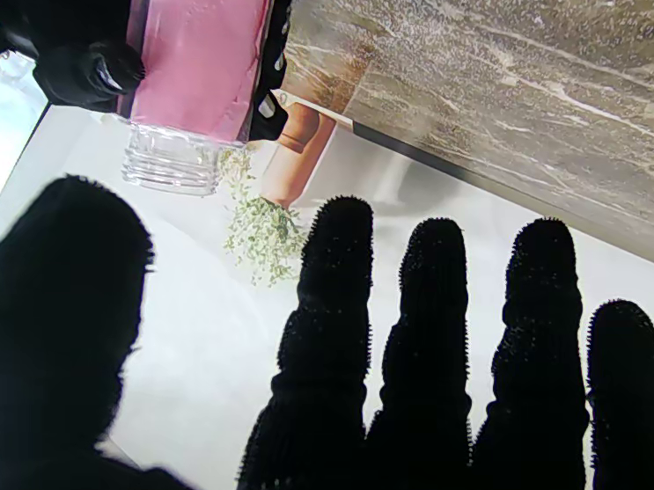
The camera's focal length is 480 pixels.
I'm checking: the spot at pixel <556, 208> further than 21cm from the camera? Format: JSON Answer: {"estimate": true}
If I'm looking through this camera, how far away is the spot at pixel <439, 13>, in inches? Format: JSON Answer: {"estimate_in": 8.7}
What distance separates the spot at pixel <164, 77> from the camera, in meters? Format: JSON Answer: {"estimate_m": 0.251}
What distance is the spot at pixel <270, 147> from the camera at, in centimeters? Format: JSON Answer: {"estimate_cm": 77.5}
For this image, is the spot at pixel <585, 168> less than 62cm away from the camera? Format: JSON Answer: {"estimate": true}
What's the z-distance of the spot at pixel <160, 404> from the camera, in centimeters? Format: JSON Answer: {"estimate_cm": 79.0}
